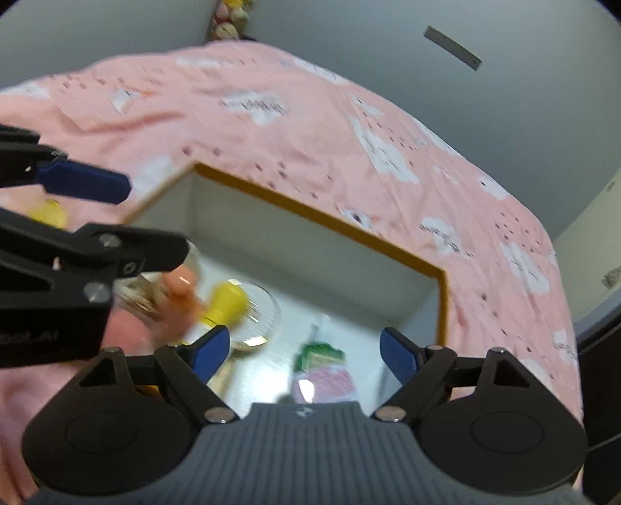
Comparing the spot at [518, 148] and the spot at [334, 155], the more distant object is the spot at [518, 148].
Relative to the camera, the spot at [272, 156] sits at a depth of 51.4 centimetres.
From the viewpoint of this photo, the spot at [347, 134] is 60.0 centimetres away.
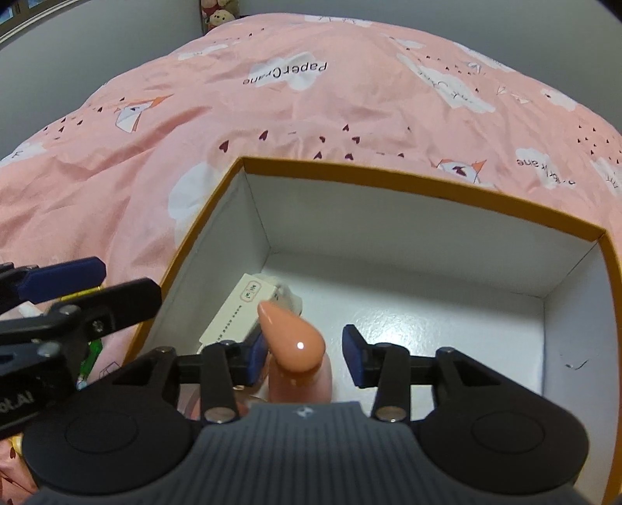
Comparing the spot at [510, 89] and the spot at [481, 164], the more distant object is the spot at [510, 89].
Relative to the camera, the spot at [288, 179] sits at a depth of 20.3 centimetres.
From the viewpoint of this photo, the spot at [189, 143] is 30.9 centimetres away.
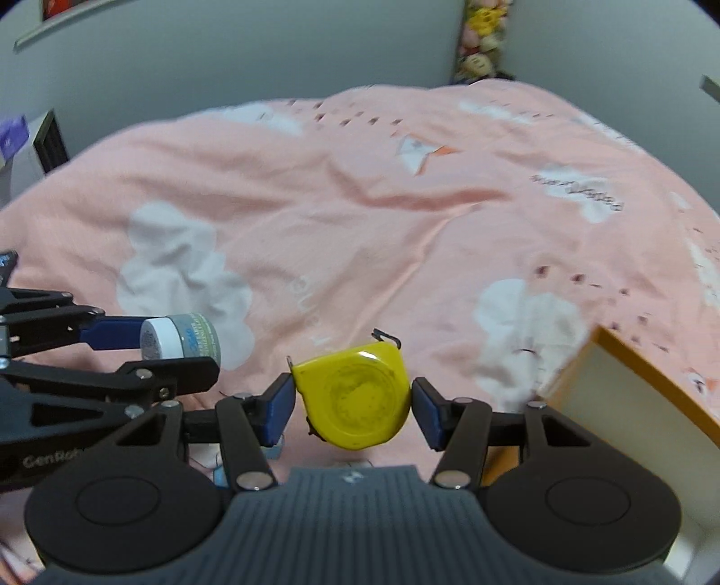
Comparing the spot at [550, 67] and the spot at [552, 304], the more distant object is the spot at [550, 67].
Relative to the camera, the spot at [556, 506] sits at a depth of 4.4 centimetres.
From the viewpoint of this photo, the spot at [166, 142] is 26.5 centimetres away.
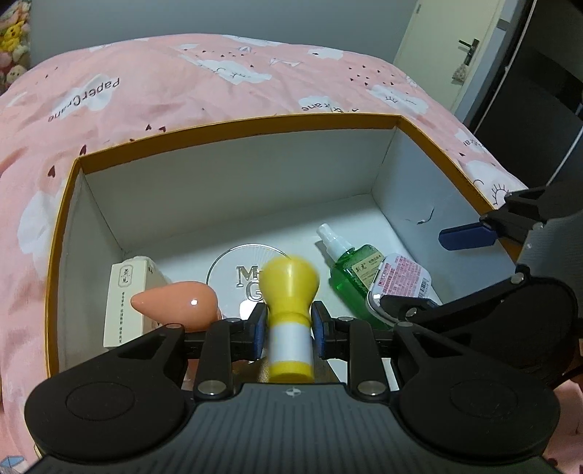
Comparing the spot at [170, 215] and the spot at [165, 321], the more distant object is the spot at [170, 215].
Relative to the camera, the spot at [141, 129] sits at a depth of 34.0 centimetres.
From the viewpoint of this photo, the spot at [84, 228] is 14.5 centimetres away.
